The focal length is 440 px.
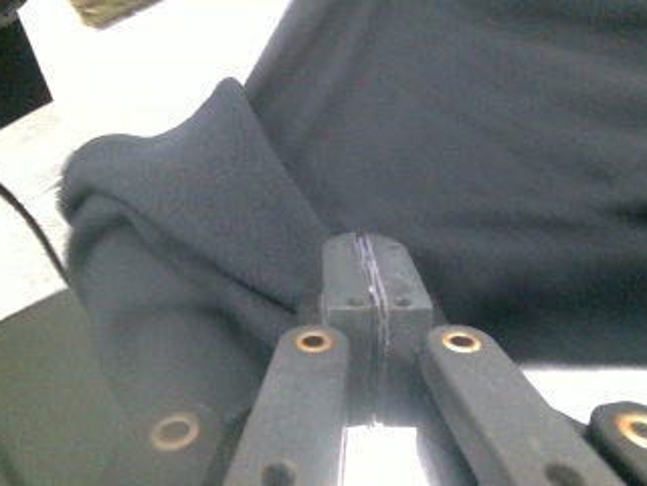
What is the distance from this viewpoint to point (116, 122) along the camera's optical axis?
9.58 inches

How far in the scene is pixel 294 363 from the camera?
0.067 metres

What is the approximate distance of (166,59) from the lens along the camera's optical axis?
266 mm

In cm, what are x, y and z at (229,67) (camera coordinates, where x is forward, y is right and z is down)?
(24.9, -5.4, -10.0)

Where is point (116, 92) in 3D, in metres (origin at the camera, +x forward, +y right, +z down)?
(0.257, -0.122, -0.089)

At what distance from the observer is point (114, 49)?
28.2cm

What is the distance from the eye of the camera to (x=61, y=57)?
0.950 feet

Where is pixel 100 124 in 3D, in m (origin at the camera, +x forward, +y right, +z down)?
(0.244, -0.125, -0.066)

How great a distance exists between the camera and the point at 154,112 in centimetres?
24.1

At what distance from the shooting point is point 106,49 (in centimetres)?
28.4

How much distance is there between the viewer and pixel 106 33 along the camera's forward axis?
29.6 cm

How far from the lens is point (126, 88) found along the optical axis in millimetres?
257
